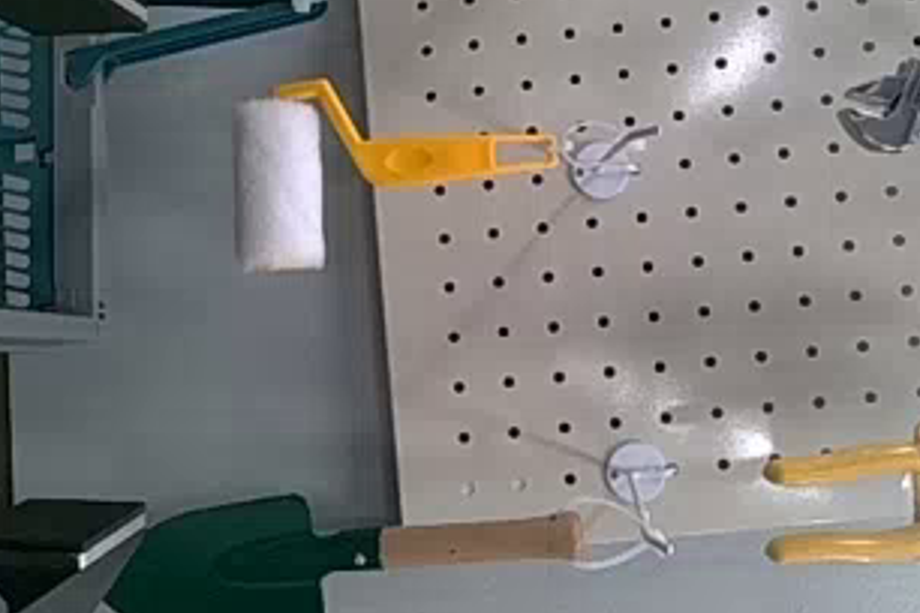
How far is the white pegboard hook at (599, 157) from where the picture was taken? 380 mm
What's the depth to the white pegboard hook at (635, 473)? 368 mm
